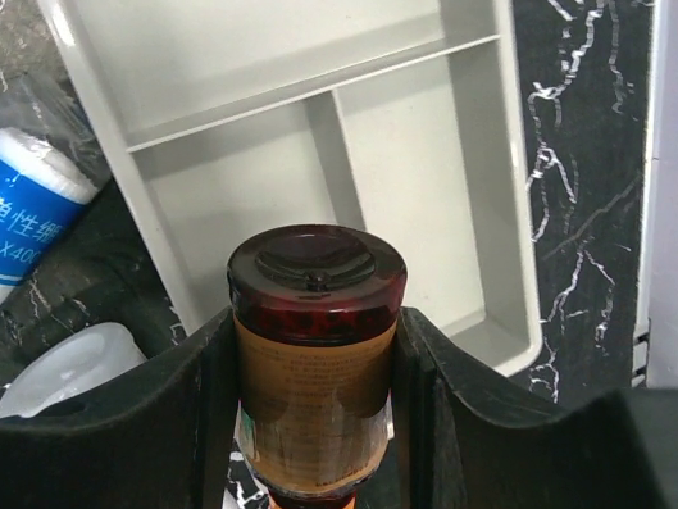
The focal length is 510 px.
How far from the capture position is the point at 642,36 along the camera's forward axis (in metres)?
0.246

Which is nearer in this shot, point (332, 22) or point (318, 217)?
point (332, 22)

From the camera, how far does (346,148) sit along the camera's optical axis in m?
0.191

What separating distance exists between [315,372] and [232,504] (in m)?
0.159

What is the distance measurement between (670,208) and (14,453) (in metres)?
0.349

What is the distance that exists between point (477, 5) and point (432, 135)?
2.08 inches

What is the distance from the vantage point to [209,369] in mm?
101

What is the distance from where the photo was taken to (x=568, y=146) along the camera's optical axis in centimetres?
25.0

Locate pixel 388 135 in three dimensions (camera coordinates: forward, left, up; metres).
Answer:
(0.209, -0.021, 0.049)

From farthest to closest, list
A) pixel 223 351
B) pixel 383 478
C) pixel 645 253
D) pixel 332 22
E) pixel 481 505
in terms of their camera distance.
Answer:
pixel 645 253, pixel 383 478, pixel 332 22, pixel 223 351, pixel 481 505

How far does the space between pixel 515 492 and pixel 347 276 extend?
7.2 cm

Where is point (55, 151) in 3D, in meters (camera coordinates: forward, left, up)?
(0.148, 0.083, 0.030)

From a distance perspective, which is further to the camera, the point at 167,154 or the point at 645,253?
the point at 645,253

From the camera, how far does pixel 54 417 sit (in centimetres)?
6.7

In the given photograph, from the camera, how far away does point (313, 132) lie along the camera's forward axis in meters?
0.194

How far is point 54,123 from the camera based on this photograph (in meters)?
0.161

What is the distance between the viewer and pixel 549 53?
0.229m

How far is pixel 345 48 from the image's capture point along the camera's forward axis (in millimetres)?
191

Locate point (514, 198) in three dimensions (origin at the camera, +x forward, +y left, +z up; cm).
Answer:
(21.1, -7.4, 2.4)

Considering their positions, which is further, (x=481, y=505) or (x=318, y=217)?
(x=318, y=217)

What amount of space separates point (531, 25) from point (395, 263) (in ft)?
0.509

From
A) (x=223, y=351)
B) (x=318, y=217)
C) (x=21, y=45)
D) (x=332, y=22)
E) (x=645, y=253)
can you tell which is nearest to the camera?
(x=223, y=351)

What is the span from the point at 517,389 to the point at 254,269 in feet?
0.220
